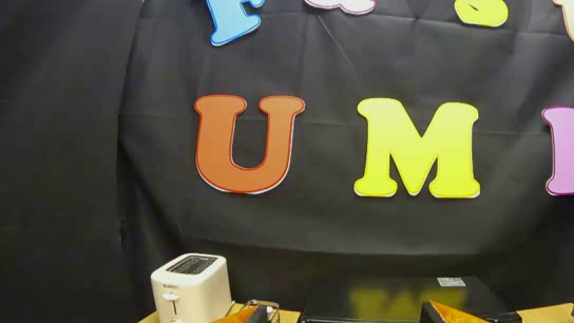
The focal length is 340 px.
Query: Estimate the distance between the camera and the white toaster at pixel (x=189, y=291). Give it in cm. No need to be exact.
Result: The estimated depth of the white toaster at pixel (x=189, y=291) from the camera is 59 cm.
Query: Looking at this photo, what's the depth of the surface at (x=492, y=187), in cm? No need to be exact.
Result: The estimated depth of the surface at (x=492, y=187) from the camera is 73 cm.
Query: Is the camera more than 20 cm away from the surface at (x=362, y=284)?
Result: yep
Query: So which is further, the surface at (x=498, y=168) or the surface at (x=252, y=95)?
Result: Depth comparison of the surface at (x=498, y=168) and the surface at (x=252, y=95): the farther is the surface at (x=252, y=95).
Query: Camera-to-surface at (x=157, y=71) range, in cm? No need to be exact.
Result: Relative to the camera, the surface at (x=157, y=71) sits at a depth of 91 cm.
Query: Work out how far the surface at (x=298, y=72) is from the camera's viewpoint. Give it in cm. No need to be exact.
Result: In this image, the depth of the surface at (x=298, y=72) is roughly 88 cm.
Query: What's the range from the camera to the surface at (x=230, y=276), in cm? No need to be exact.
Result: The camera is separated from the surface at (x=230, y=276) by 84 cm.
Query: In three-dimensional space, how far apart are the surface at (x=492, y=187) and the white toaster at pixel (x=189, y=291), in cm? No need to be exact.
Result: The real-world distance between the surface at (x=492, y=187) and the white toaster at pixel (x=189, y=291) is approximately 75 cm.
